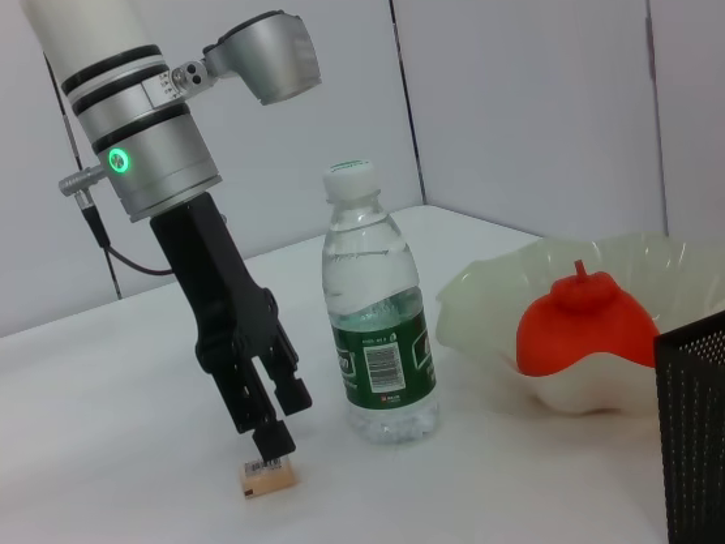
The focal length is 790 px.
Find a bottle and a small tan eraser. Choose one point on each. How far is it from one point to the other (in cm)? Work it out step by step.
Bottle: pixel (369, 273), depth: about 47.3 cm
Small tan eraser: pixel (262, 478), depth: about 47.8 cm
Offset in the image plane: about 13.9 cm
Depth offset = 47.8 - 47.3 = 0.5 cm
Distance = sqrt(offset in the image plane^2 + depth offset^2) = sqrt(13.9^2 + 0.5^2) = 13.9 cm
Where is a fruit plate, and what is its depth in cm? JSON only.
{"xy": [674, 277], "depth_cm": 58.2}
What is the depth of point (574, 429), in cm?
48.2
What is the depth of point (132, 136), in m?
0.415
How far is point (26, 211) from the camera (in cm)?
86.1
